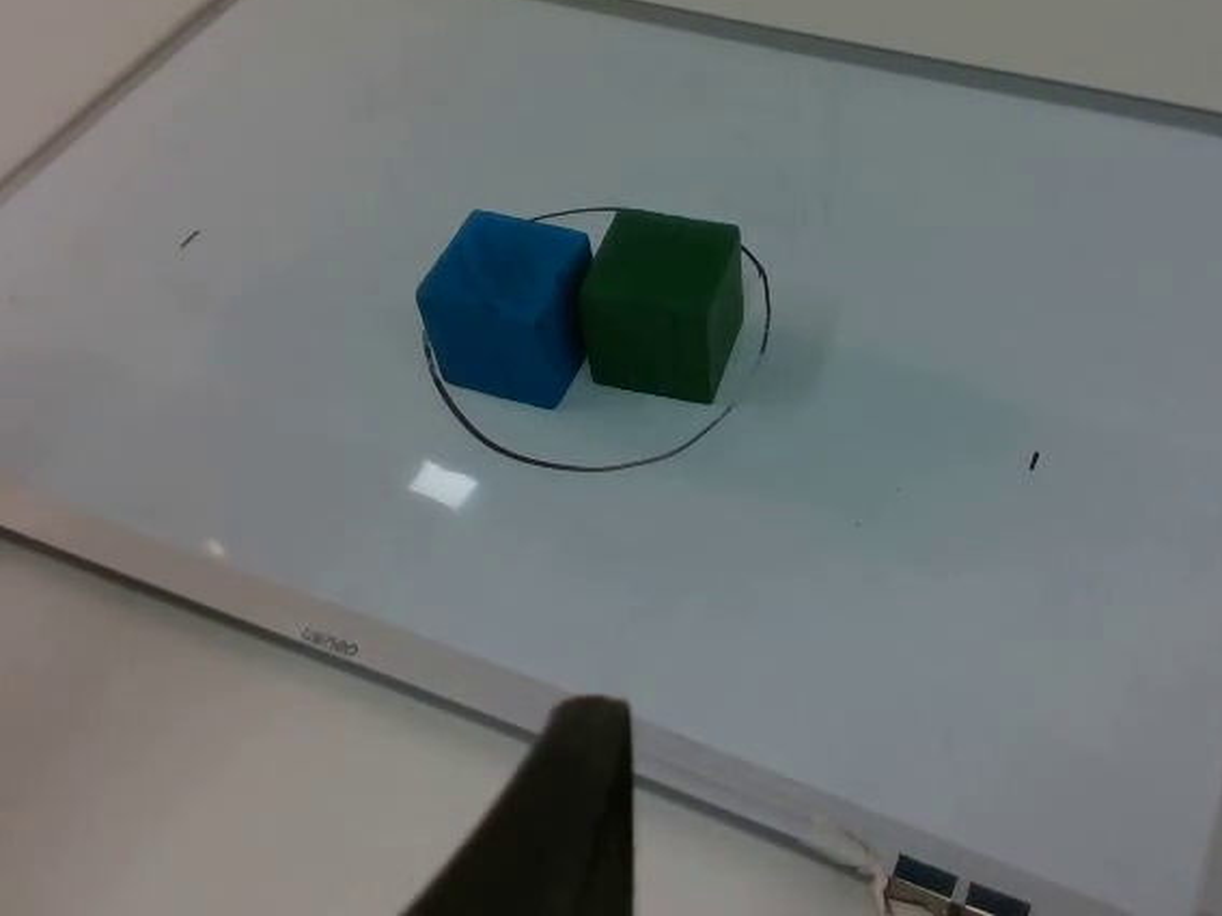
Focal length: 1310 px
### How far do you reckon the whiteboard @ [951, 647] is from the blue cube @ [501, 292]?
Somewhere around 200 millimetres.

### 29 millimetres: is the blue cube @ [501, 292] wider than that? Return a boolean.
True

